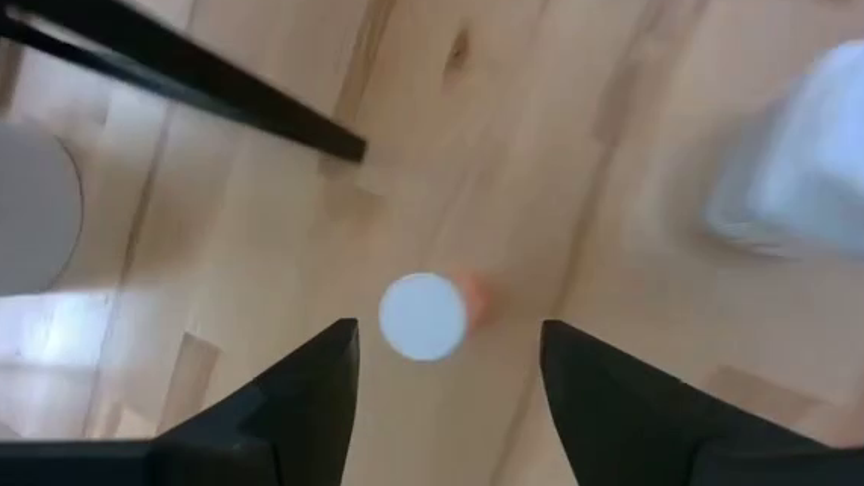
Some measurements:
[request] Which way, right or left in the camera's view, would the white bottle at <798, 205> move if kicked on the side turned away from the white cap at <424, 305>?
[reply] left
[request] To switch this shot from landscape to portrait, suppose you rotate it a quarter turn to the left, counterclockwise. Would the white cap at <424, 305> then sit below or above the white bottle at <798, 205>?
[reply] below
